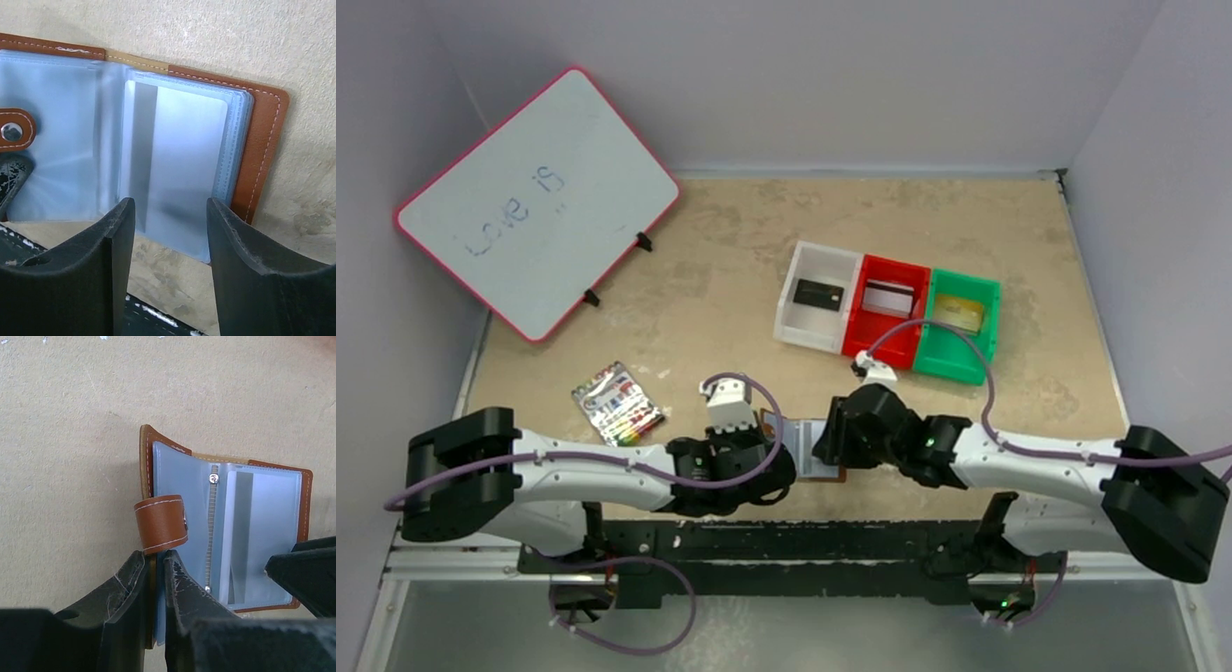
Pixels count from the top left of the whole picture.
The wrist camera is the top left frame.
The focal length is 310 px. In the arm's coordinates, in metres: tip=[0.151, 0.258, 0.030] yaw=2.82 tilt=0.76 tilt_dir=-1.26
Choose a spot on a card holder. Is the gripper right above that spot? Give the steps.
Card holder: at (46, 134)
Going straight down, the gripper lands at: (181, 196)
Error right in the image ≈ -0.069 m
Error up in the image ≈ 0.031 m
Image right, in the arm's axes = (cos(yaw), sin(yaw)) = (cos(2.82), sin(2.82)) = (-0.949, 0.316)
Image up, in the arm's axes = (-sin(yaw), cos(yaw)) = (-0.316, -0.949)
Move = error right × image right + error up × image up = -0.069 × (-0.949, 0.316) + 0.031 × (-0.316, -0.949) = (0.056, -0.051) m
Goal = tip + move = (0.151, 0.258) + (0.056, -0.051) = (0.207, 0.207) m
Length of the move = √(0.056² + (-0.051)²) = 0.076 m
Lined up (within 0.02 m)? 0.076 ≥ 0.02, so no
